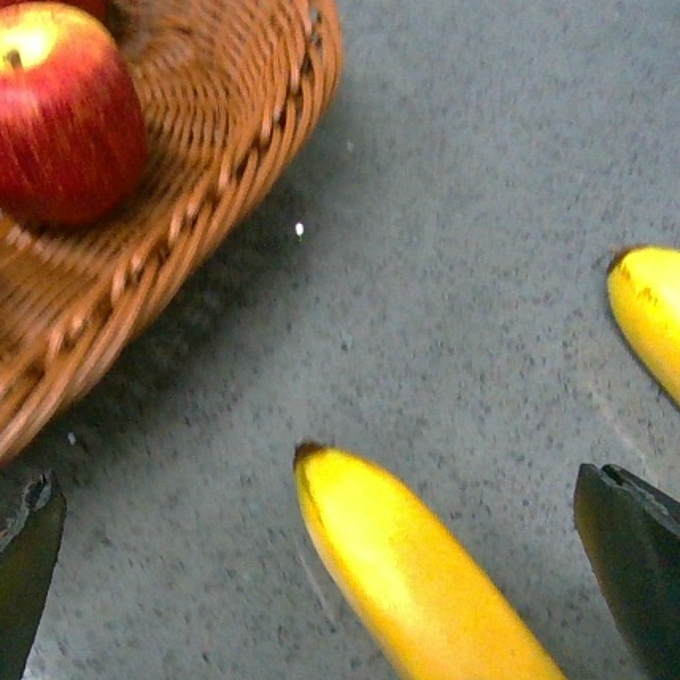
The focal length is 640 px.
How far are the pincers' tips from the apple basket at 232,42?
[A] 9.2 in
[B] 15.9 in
[A]
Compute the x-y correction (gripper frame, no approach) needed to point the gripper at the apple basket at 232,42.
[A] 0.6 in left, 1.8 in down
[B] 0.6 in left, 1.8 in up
[B]
